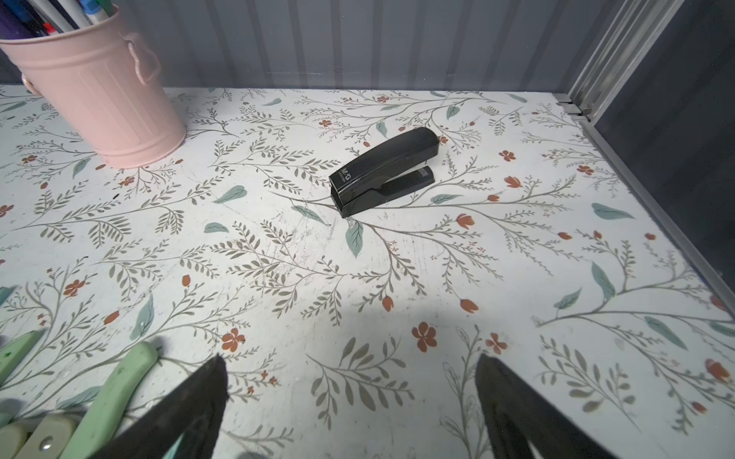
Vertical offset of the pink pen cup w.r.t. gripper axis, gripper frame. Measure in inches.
Up: 3.4 in.
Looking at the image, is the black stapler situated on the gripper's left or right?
Right.
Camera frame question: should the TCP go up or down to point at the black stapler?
Up.
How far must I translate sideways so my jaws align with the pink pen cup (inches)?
Left: 9.4 in.
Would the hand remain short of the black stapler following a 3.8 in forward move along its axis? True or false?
True.
